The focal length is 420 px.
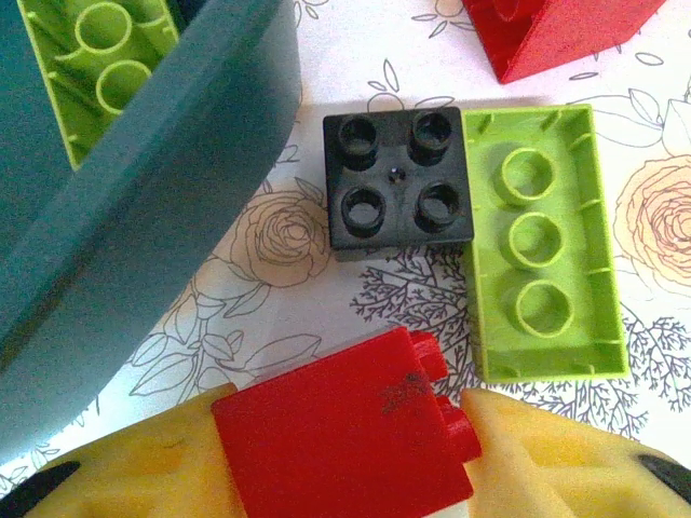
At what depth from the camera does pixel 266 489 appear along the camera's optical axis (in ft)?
0.24

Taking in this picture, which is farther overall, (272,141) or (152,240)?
(272,141)

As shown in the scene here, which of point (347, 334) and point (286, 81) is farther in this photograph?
point (347, 334)

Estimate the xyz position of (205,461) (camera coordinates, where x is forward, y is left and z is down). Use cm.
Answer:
(6.4, 2.2, 3.1)

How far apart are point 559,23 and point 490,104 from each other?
2.5 centimetres

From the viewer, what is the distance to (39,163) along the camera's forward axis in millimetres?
113

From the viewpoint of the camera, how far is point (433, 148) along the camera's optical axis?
0.09 metres

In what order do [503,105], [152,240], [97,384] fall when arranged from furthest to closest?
[503,105]
[97,384]
[152,240]

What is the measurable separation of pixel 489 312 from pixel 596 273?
1.01 inches

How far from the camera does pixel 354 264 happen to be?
110mm

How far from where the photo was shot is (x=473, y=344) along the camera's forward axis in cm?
10.0

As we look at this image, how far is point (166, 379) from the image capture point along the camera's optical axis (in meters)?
0.11

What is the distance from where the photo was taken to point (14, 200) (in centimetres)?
11.2

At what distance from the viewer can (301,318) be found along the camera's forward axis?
0.355 ft

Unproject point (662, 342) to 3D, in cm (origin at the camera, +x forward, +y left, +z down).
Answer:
(10.4, -7.9, 2.1)

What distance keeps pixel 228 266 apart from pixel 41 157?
0.06 meters

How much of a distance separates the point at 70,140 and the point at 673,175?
0.15 m
